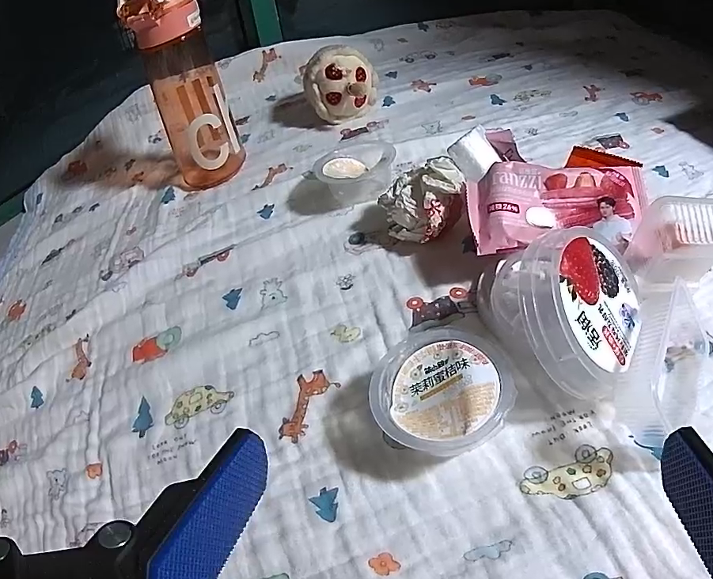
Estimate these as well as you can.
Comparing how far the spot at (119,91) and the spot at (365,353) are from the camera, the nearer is the spot at (365,353).
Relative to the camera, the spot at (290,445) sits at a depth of 27 cm.
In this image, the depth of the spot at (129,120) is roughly 62 cm.
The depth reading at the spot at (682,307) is 26 cm.
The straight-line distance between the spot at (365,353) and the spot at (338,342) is 2 cm.
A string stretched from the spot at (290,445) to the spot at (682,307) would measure 26 cm.
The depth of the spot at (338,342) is 31 cm.
